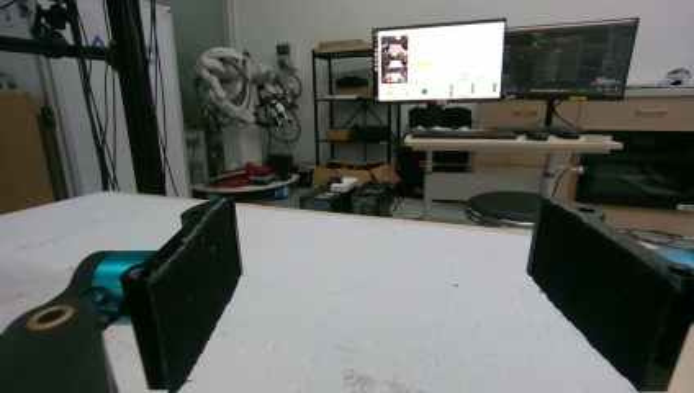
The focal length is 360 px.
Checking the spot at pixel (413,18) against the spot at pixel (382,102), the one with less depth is the spot at pixel (382,102).
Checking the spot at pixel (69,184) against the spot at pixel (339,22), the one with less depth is the spot at pixel (69,184).
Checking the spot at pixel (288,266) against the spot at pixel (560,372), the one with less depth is the spot at pixel (560,372).
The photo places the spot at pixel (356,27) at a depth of 3.17 m.
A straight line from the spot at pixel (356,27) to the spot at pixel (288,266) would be 3.22 m long.
